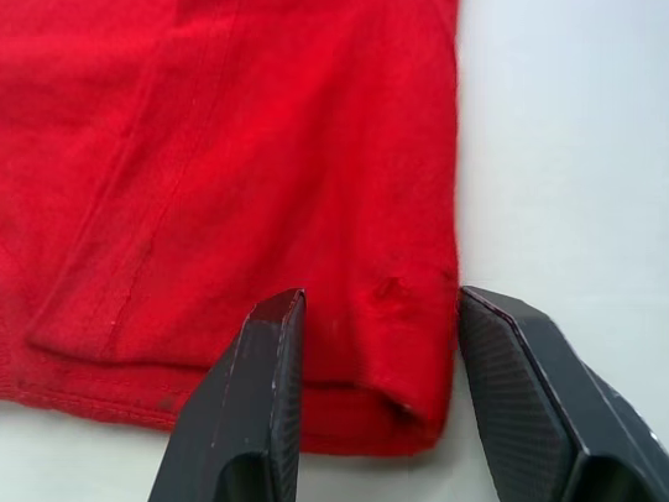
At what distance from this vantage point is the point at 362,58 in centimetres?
12.3

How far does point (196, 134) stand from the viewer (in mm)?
125

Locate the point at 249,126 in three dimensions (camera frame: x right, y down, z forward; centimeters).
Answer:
(-2.1, -3.1, 12.3)

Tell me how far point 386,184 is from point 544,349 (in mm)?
47

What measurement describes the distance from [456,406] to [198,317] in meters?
0.055

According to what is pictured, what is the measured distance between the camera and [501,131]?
0.130m

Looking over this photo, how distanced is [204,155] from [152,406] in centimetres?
6.0

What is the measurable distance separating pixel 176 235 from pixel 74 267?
25 mm

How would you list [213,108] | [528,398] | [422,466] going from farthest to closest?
[213,108] → [422,466] → [528,398]

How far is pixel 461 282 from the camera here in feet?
0.369

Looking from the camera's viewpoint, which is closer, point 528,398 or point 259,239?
point 528,398

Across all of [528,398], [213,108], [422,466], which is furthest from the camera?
[213,108]

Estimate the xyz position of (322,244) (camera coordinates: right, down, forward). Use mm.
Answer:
(-3, -1, 107)

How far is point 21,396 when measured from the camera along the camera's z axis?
0.102 meters

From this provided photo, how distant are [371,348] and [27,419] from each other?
0.089 metres

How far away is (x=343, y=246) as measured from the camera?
0.339 feet

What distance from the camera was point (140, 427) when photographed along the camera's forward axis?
3.92 inches

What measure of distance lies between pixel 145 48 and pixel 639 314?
0.469ft

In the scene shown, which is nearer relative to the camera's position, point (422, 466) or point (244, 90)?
point (422, 466)

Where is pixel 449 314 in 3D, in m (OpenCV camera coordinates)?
(0.021, 0.012, 0.089)

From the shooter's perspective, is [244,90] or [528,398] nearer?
[528,398]

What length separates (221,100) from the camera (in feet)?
0.421

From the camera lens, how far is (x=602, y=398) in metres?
0.062
